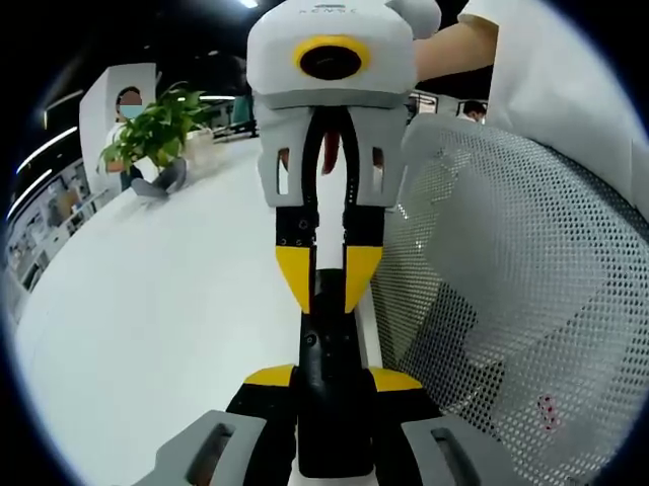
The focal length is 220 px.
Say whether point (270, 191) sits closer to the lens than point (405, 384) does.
nope

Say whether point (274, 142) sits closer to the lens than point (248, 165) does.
yep

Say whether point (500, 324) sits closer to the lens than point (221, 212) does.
yep

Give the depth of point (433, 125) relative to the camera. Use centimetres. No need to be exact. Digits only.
18

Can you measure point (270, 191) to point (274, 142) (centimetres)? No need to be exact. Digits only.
3

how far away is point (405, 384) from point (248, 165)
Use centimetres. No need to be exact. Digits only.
64

